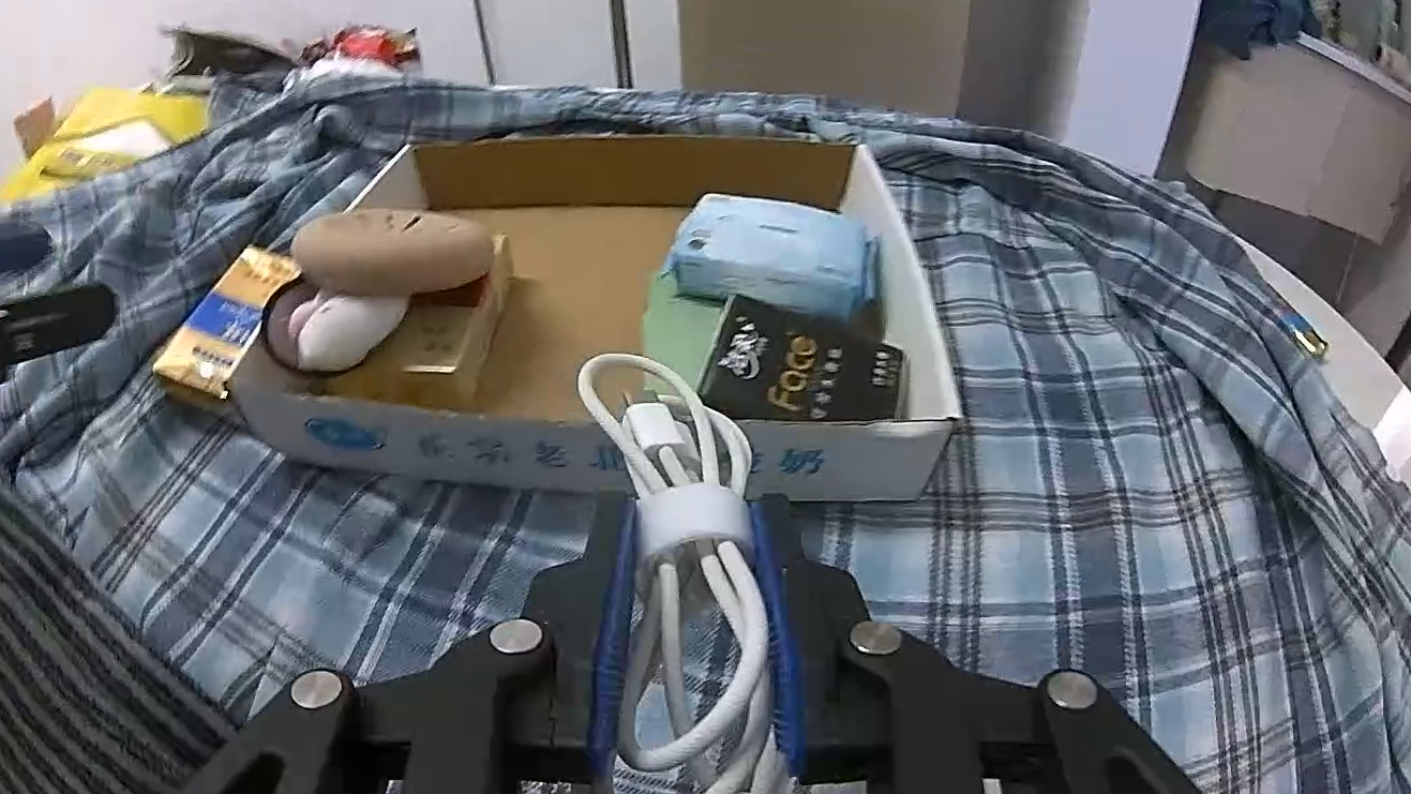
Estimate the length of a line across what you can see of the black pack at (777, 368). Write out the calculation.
Physical size ≈ 6.3 cm
Endpoints: (711, 350), (899, 401)
Size in pixels = √((899 − 711)² + (401 − 350)²) = 195 px
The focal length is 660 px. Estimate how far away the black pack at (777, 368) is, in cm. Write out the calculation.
Distance from the camera = focal length × physical size ÷ size in pixels = 660 × 6.3 ÷ 195 = 21.3 cm
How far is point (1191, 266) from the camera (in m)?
0.25
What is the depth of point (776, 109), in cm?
42.9
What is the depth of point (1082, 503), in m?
0.20
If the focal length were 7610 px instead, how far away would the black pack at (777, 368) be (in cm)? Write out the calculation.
Distance from the camera = focal length × physical size ÷ size in pixels = 7610 × 6.3 ÷ 195 = 245.9 cm
